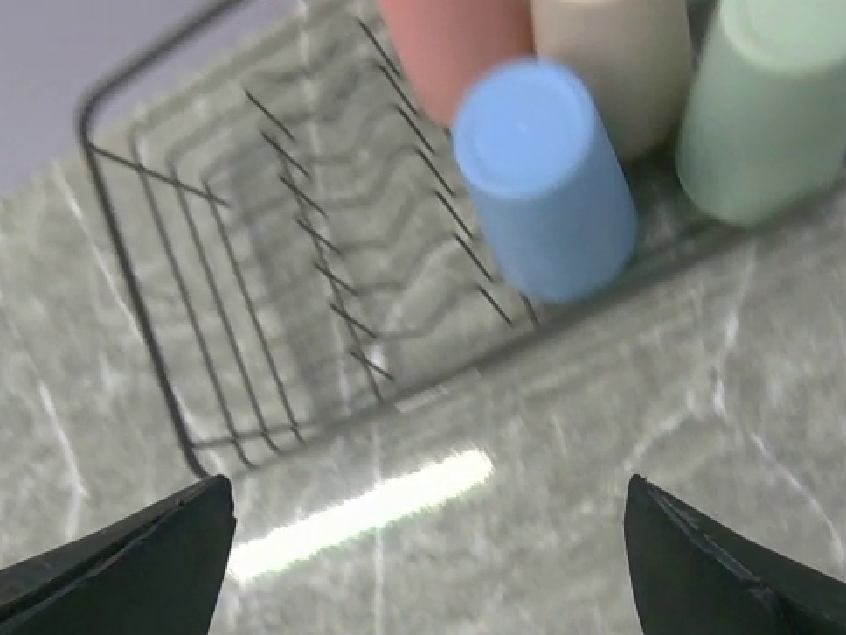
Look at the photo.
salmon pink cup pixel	(457,48)
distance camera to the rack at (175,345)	0.510 m
